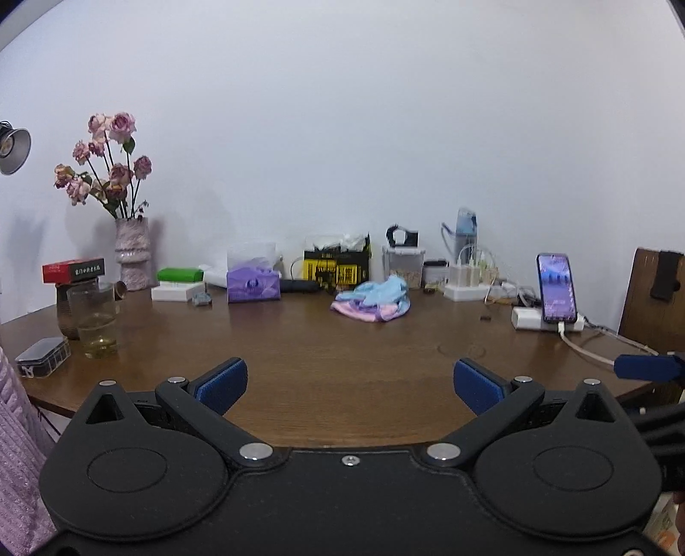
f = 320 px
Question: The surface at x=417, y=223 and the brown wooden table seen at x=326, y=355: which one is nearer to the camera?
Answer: The brown wooden table seen at x=326, y=355 is in front.

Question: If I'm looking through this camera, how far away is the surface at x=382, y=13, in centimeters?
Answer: Roughly 85.5 cm.

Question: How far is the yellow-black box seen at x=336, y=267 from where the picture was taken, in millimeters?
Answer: About 929 mm.

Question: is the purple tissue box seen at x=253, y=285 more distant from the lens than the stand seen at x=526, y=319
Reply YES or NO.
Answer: YES

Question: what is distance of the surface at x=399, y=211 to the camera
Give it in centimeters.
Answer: The depth is 98.7 cm.

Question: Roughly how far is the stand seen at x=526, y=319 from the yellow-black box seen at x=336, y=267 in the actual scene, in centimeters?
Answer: approx 55.5 cm

